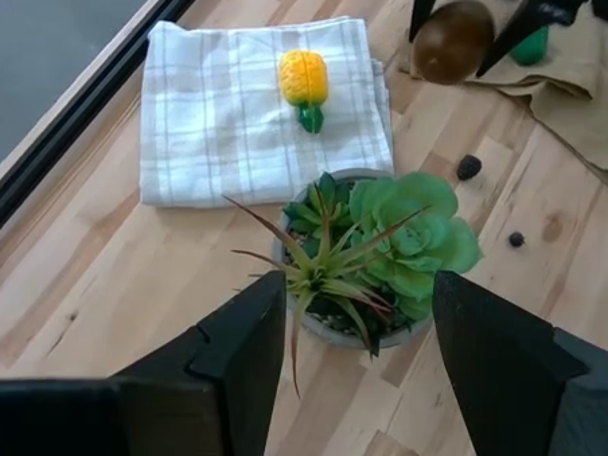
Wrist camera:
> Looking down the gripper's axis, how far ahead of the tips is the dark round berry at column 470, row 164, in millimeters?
346 mm
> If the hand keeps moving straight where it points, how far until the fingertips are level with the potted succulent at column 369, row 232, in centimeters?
16.5 cm
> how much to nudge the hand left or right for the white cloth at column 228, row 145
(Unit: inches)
Left by 4.4 in
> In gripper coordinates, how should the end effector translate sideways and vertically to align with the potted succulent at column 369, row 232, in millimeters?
Right by 16 mm, then down by 49 mm
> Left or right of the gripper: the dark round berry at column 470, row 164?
Right
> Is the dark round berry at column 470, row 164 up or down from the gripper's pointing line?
Down
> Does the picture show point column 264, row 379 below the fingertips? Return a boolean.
True
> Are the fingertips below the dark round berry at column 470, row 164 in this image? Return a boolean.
True
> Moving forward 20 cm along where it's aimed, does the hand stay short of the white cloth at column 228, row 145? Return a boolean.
True
